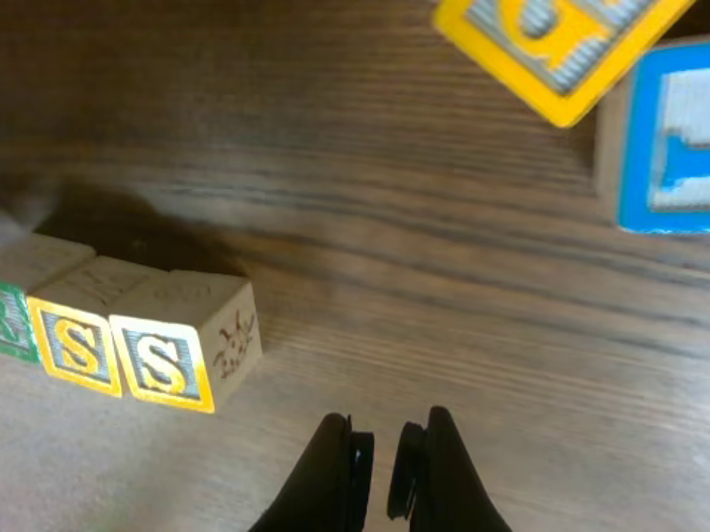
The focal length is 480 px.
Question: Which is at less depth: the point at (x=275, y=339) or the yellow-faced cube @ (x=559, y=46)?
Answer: The yellow-faced cube @ (x=559, y=46).

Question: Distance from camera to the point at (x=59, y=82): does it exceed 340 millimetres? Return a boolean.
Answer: False

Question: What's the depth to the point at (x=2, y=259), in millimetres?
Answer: 156 millimetres.

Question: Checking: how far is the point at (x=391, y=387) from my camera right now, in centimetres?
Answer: 15.5 centimetres.

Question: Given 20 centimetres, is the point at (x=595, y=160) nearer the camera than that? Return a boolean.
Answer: True

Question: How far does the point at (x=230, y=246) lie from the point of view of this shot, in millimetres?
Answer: 149 millimetres.

